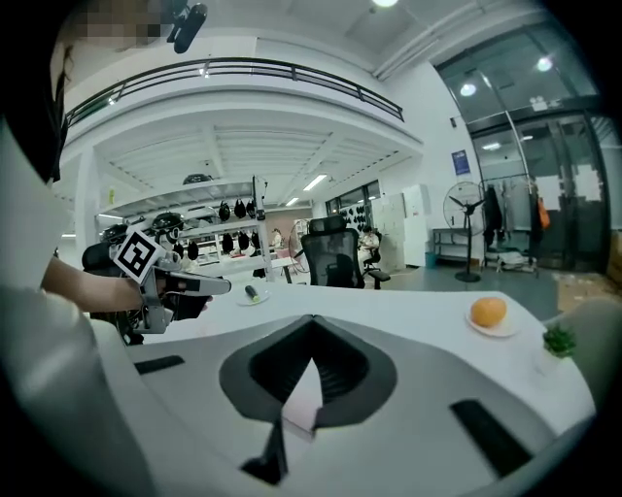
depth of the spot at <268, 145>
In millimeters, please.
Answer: 2229mm
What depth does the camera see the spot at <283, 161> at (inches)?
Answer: 115.1in
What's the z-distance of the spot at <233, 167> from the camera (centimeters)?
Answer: 266.1cm
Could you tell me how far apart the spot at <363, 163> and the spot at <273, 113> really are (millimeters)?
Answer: 3016mm
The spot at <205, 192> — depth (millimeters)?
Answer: 1297mm
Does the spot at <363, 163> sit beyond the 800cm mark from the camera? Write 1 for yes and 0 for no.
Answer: 0
